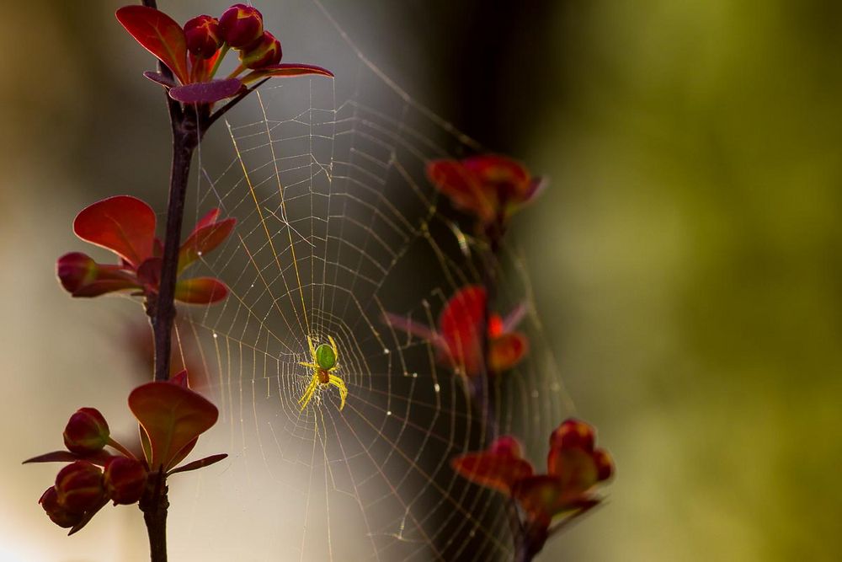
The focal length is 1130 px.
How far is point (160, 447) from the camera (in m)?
0.135
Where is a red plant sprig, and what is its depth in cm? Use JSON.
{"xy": [122, 467], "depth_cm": 13.2}
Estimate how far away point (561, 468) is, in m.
0.178
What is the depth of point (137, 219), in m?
0.155
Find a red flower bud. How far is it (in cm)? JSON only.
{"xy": [80, 487], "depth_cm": 13.4}
